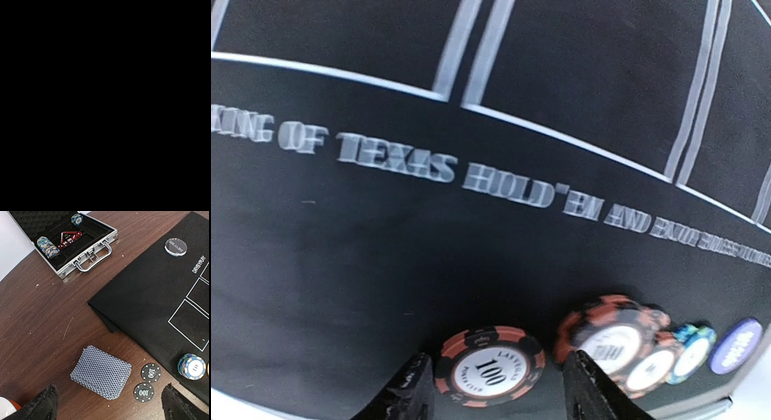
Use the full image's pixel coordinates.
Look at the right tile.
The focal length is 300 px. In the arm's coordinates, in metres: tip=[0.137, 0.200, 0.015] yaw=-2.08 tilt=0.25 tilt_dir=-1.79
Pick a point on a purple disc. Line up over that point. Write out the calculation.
Purple disc: pixel (734, 346)
Going straight down, the gripper lands at: (499, 367)
Gap right in the picture: about 0.166 m
Gap up in the picture: about -0.059 m (measured parallel to the ground, though from here the point appears above the landing spot)
Picture right, in the arm's axes = (cos(yaw), sin(yaw)) = (cos(-2.08), sin(-2.08)) = (-0.487, -0.873)
Picture up, in the arm's axes = (-sin(yaw), cos(yaw)) = (0.873, -0.487)
Move = gap right * picture right + gap up * picture up = 0.166 * (-0.487, -0.873) + (-0.059) * (0.873, -0.487) = (-0.132, -0.116) m
Target = tip + move = (0.137, 0.200) + (-0.132, -0.116) = (0.005, 0.084) m
Length of the move = sqrt((-0.132)^2 + (-0.116)^2) = 0.176 m
Lined up already (within 0.02 m)? 0.176 >= 0.02, so no
